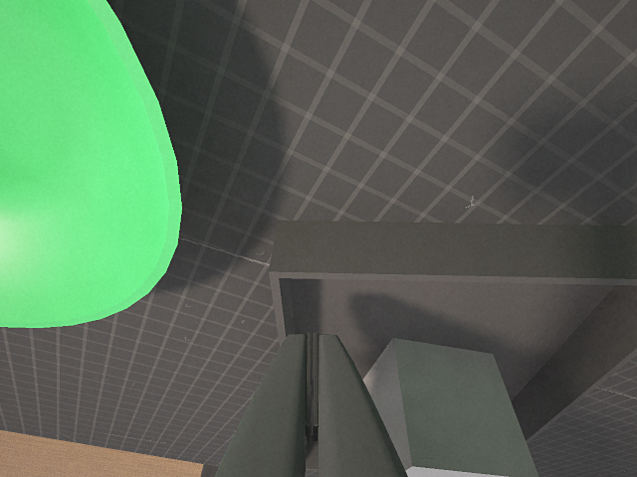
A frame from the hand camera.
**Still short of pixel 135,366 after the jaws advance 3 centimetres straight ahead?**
yes

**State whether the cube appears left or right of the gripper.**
right

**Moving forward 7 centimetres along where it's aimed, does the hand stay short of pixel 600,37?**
no

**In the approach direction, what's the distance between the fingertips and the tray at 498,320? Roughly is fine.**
about 3 centimetres

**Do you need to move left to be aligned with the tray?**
no

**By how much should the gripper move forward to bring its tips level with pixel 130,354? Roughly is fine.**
about 4 centimetres

